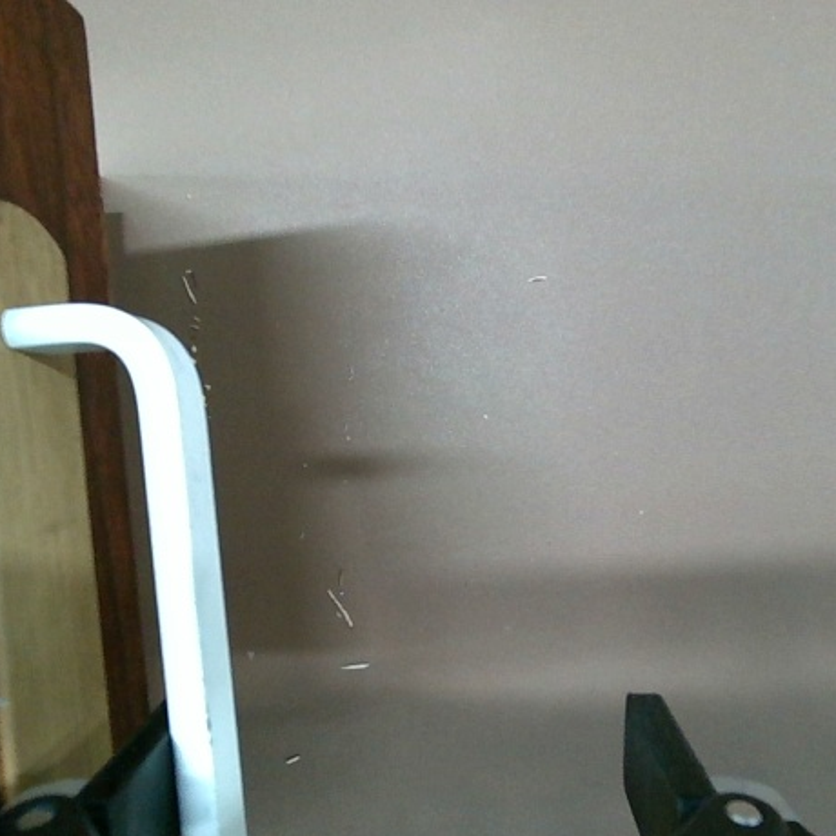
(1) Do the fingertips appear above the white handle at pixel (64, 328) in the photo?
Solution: No.
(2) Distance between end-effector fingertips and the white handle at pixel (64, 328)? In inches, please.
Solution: 4.4in.
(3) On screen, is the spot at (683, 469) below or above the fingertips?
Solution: Above.
